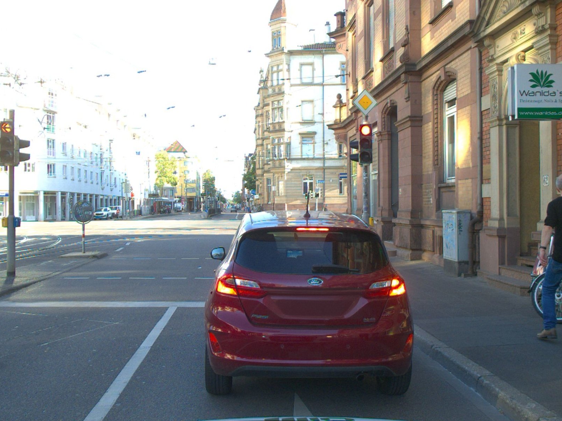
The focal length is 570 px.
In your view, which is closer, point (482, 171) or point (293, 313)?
point (293, 313)

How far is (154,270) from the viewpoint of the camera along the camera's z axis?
13540mm

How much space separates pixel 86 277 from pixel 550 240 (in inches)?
372

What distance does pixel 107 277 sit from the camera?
12161 mm

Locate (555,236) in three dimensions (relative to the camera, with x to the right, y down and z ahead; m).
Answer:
(2.81, 0.26, 5.80)

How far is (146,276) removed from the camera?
12.3 m

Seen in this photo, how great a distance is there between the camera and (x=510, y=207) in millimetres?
10141

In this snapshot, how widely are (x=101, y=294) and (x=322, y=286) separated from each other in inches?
260

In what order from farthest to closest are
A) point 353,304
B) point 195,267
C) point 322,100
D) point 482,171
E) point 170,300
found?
point 322,100 → point 195,267 → point 482,171 → point 170,300 → point 353,304

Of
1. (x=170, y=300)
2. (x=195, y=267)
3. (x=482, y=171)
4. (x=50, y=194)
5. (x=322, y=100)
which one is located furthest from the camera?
(x=50, y=194)

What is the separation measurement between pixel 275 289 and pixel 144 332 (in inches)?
134

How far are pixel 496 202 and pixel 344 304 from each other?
720 cm

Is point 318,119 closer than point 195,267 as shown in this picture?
No

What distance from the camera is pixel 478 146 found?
11225 mm

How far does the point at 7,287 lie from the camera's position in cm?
1021

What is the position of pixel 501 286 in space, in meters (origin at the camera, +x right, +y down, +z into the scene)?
(3.70, 1.22, 9.53)

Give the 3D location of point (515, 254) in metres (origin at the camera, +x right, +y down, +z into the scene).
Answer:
(4.17, 0.74, 10.11)

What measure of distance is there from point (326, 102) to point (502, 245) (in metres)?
53.6

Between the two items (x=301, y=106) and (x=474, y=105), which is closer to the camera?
(x=474, y=105)

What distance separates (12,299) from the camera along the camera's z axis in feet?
30.4

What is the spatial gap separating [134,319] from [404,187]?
9.47m

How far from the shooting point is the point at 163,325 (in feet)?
23.9

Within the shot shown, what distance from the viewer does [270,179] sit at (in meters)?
69.3
